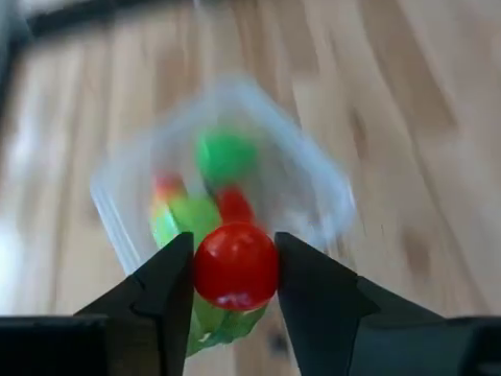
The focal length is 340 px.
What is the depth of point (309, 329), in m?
0.08
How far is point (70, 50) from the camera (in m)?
0.52
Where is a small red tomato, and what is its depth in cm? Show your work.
Position in the image: (238, 255)
Edge pixels: (236, 222), (236, 309)
Span in pixels = 309 - 222 = 87 px
True span ≈ 2.4 cm
Distance from the camera = focal length · true span / span in pixels = 340 · 2.4 / 87 = 9.4 cm
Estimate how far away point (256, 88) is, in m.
0.38
